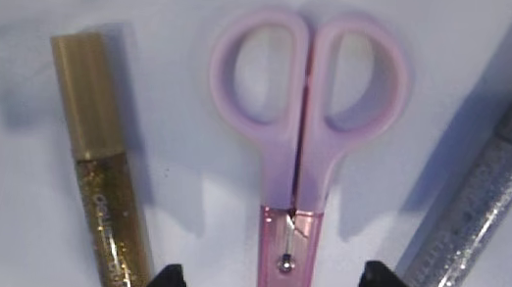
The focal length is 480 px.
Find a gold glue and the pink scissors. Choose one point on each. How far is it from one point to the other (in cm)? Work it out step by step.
Gold glue: at (106, 205), depth ≈ 13.6 cm
Pink scissors: at (296, 184), depth ≈ 14.1 cm
Difference in the image plane ≈ 5.4 cm
Depth difference = 14.1 − 13.6 = 0.5 cm
Total distance = √(difference in the image plane² + depth difference²) = √(5.4² + 0.5²) = 5.4 cm
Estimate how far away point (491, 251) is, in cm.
14.7
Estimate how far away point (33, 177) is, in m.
0.147
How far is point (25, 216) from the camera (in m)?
0.152
